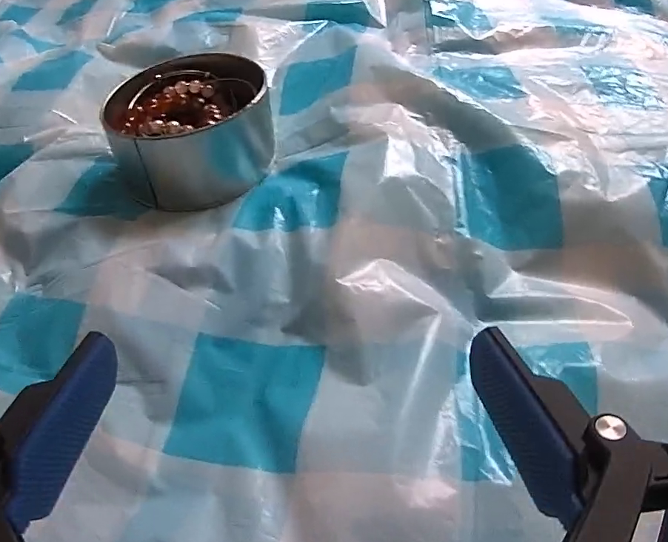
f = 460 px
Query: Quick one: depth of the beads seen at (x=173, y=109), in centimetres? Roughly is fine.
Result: 25
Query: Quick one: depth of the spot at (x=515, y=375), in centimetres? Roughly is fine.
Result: 9
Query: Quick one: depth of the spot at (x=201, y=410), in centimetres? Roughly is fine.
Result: 17
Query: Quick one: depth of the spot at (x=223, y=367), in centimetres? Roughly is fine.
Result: 18
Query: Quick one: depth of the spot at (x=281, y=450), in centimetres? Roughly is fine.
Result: 15
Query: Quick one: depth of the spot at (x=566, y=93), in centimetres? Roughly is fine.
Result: 25
